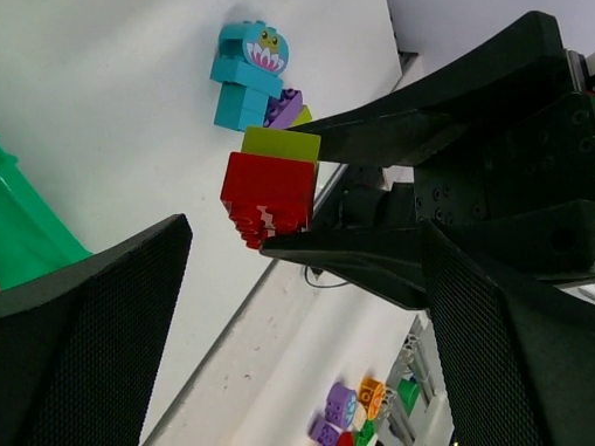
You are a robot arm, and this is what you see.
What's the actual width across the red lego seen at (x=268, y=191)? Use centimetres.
approximately 3.3 cm
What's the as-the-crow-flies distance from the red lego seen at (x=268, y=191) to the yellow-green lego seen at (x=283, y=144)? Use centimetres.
approximately 2.8 cm
